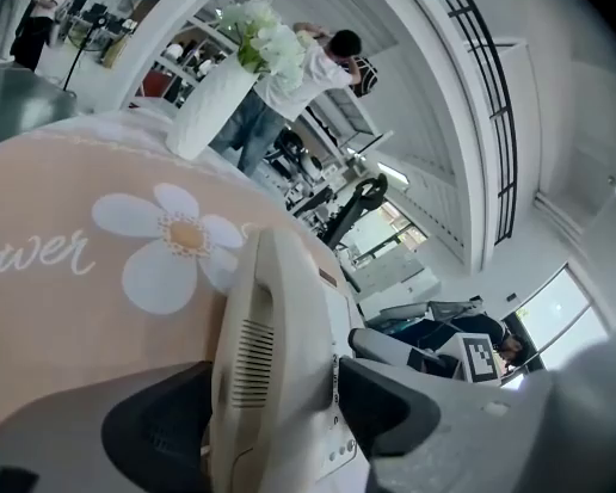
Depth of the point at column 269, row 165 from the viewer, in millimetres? 2182
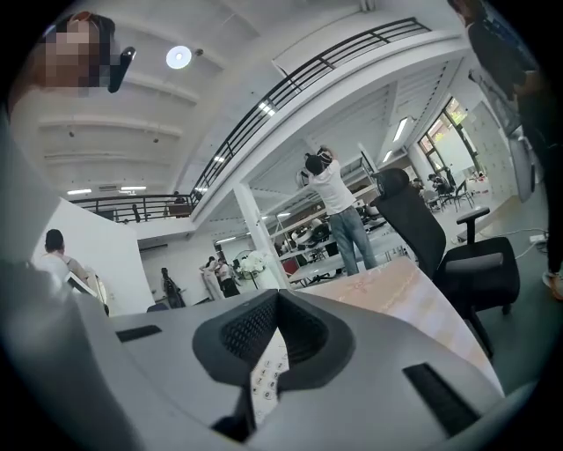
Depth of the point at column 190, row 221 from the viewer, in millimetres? 3771
